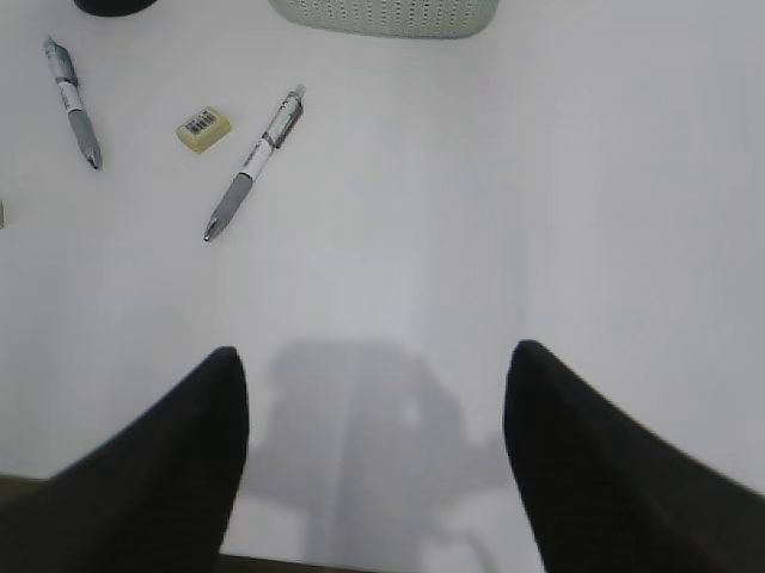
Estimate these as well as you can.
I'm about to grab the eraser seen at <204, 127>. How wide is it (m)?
About 0.024 meters.
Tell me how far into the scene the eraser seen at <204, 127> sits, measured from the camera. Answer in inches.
The depth is 16.3 inches.
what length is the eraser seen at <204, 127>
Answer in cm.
Estimated 3.5 centimeters.
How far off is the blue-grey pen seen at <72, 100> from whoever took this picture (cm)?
About 42.8 centimeters from the camera.
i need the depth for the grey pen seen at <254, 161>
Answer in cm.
Depth: 40.4 centimeters.
